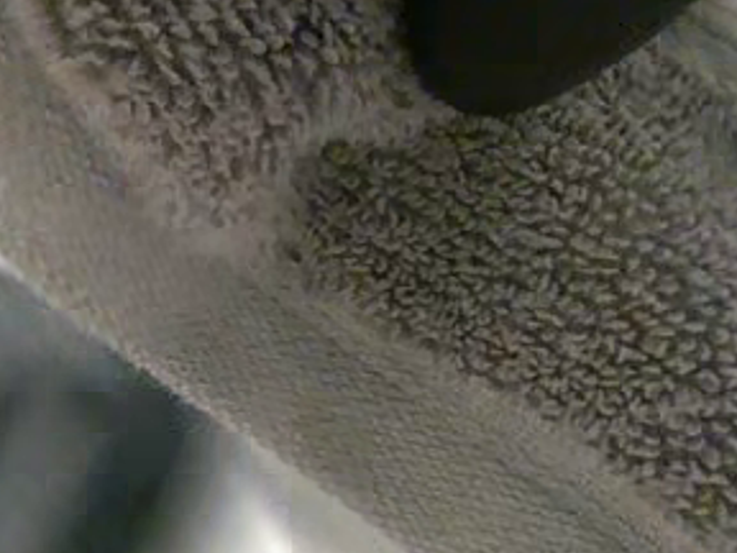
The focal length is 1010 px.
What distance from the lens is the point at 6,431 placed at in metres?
0.21

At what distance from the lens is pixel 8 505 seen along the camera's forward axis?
0.648 feet

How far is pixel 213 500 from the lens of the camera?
259 millimetres

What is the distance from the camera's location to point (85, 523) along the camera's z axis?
0.19 metres
